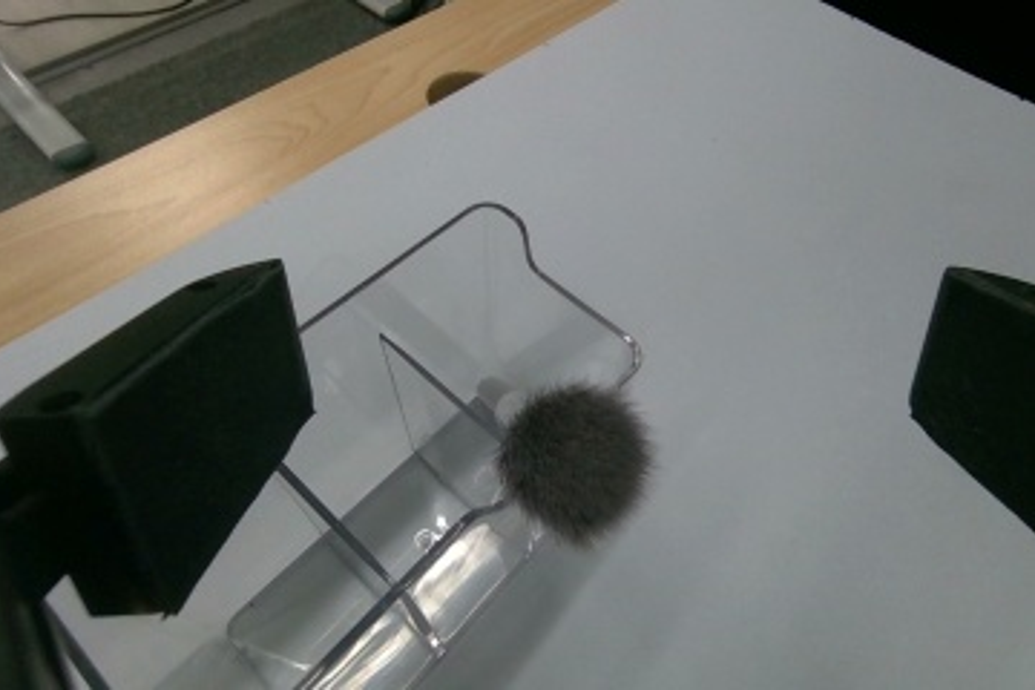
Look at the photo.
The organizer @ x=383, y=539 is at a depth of 21.5 centimeters.
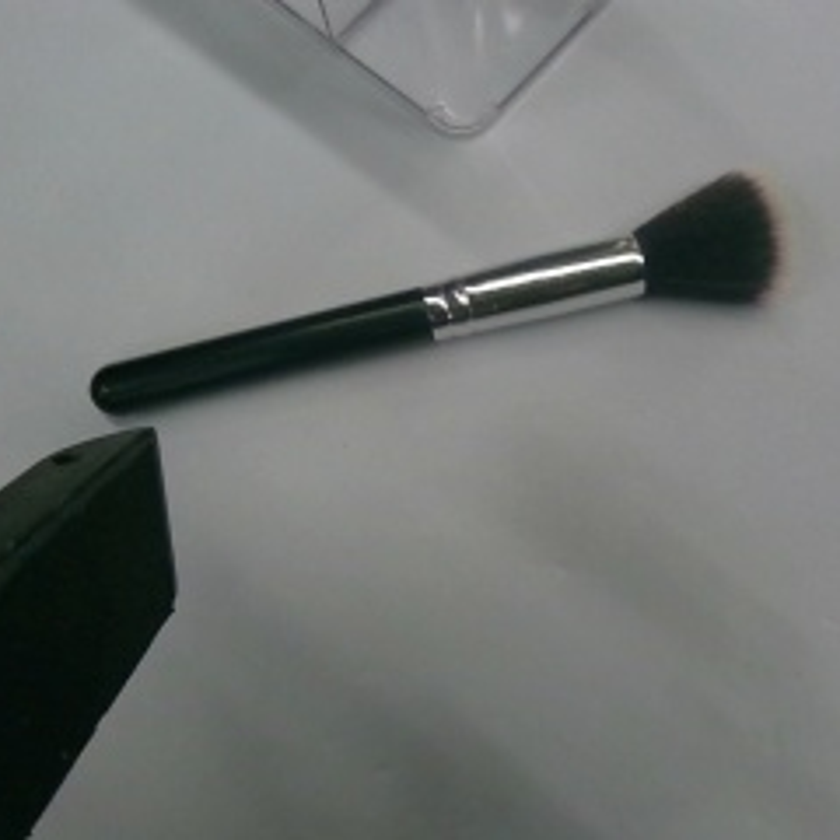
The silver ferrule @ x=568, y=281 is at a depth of 15.9 centimeters.
